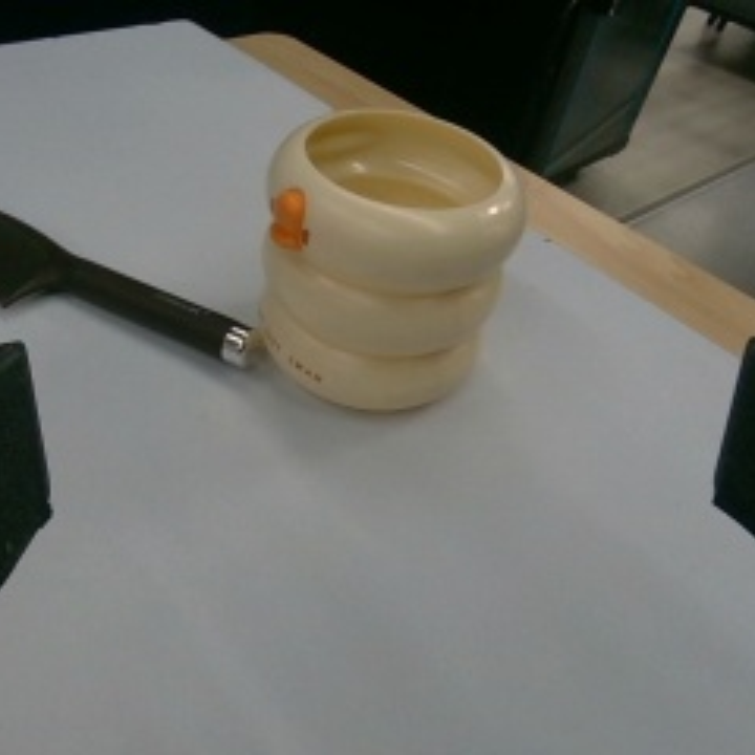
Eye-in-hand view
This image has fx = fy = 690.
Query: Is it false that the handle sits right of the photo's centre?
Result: yes
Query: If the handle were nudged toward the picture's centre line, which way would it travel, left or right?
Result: right
